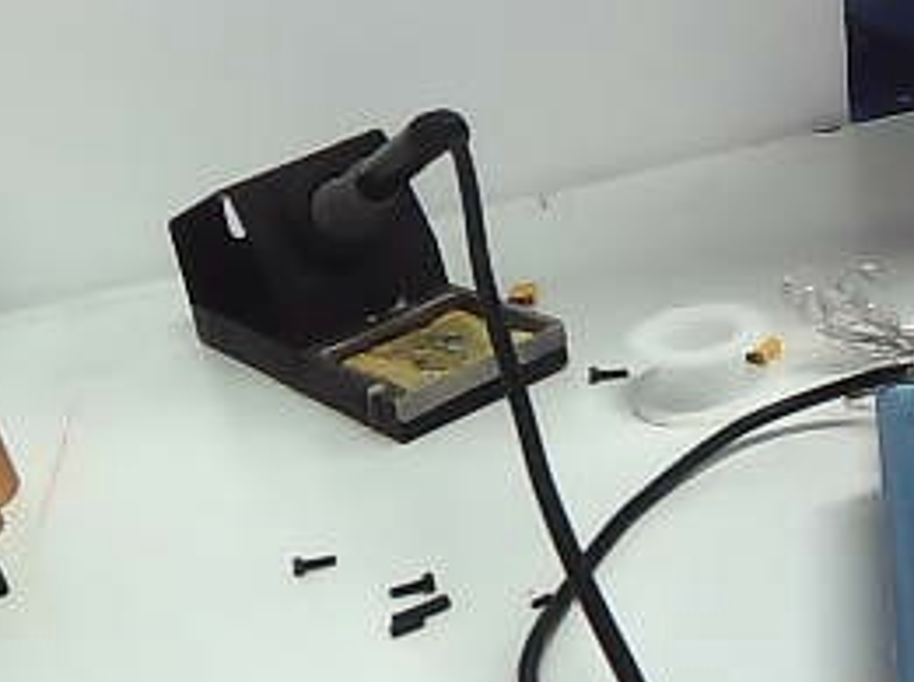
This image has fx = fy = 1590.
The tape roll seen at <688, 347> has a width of 4 cm.
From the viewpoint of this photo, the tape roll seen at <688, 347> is 51 cm away.
